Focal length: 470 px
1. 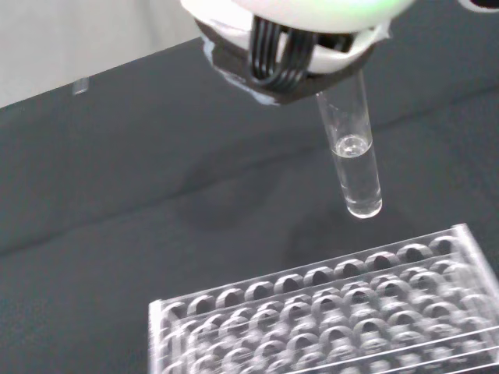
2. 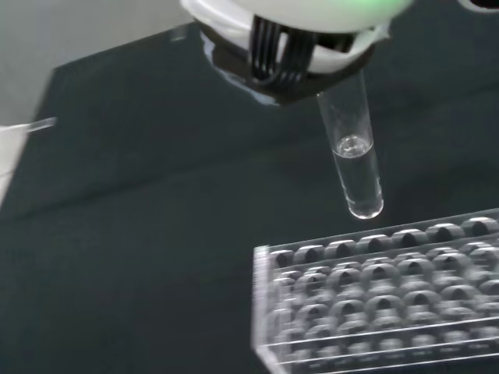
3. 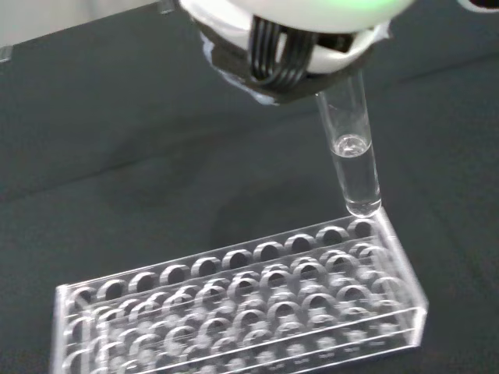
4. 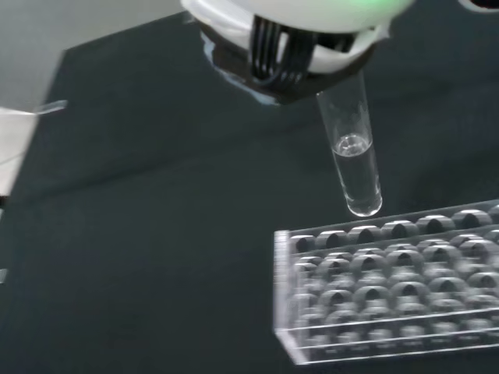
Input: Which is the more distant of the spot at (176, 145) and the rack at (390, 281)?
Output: spot at (176, 145)
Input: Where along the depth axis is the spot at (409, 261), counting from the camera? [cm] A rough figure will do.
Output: 39
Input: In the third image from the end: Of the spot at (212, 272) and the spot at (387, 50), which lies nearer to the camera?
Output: spot at (212, 272)
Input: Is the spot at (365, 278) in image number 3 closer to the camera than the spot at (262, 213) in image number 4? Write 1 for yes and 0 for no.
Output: 1
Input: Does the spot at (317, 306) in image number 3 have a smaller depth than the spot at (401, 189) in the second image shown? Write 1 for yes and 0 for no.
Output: 1
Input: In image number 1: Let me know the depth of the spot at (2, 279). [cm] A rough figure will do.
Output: 54
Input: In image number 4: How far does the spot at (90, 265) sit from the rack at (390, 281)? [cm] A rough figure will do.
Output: 30
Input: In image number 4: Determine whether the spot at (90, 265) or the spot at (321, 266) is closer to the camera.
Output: spot at (321, 266)
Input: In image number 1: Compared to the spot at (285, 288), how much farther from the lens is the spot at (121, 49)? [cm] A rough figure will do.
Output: 43
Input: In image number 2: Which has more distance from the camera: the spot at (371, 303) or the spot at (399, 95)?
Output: spot at (399, 95)
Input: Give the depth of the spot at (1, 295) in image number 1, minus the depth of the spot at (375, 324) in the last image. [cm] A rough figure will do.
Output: 16
